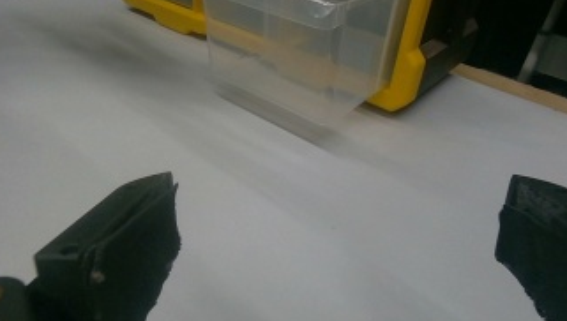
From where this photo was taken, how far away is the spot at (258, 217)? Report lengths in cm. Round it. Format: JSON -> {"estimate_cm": 21}
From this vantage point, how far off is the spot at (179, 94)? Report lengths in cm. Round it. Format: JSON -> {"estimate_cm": 33}
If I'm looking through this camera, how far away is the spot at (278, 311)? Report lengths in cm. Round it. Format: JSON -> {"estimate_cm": 17}
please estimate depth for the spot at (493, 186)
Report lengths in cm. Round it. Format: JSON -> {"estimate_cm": 25}
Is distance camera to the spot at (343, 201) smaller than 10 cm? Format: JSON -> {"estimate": false}
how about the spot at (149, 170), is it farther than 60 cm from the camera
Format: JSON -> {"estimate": false}
